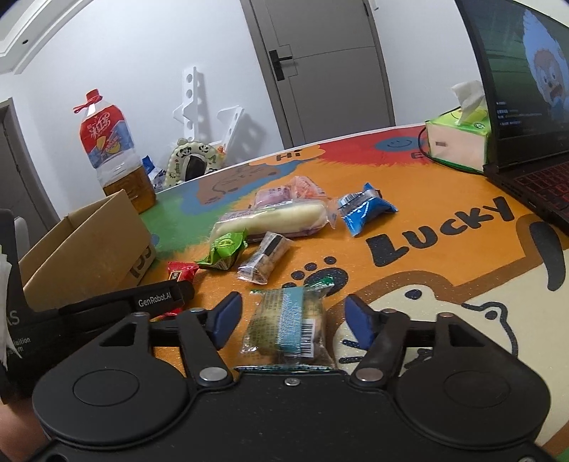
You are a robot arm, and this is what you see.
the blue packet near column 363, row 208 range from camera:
25 cm
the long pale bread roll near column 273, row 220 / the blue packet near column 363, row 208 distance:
9 cm
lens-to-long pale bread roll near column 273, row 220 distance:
26 cm
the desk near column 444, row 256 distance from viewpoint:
19 cm
